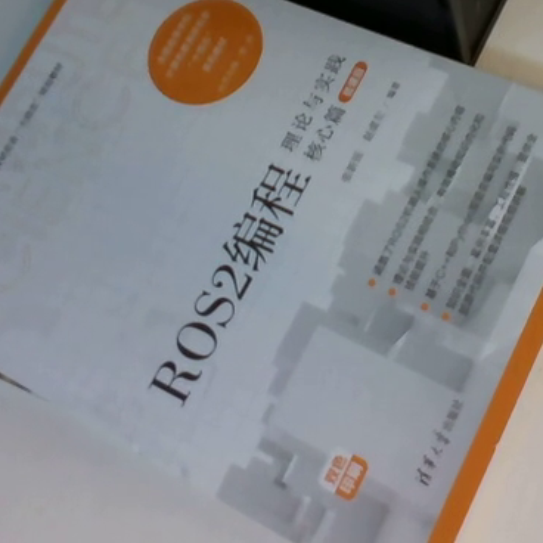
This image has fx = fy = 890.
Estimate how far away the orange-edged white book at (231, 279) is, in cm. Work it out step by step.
Actual size ~ 18.9 cm
Edges: (151, 457), (346, 24)
Size in pixels = sqrt((346 - 151)**2 + (457 - 24)**2) = 475 px
Distance from the camera = focal length * actual size / size in pixels = 890 * 18.9 / 475 = 35.4 cm
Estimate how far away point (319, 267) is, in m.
0.341
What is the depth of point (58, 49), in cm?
39.7
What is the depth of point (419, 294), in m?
0.329
